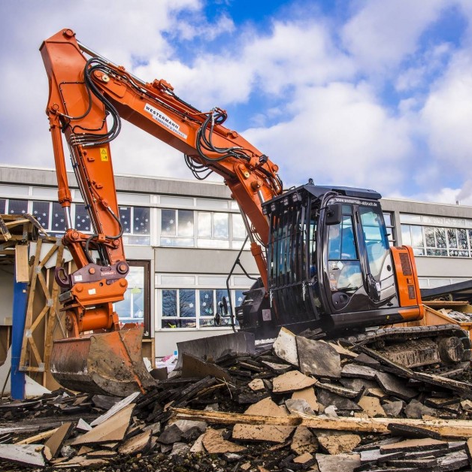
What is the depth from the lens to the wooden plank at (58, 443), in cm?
489.5
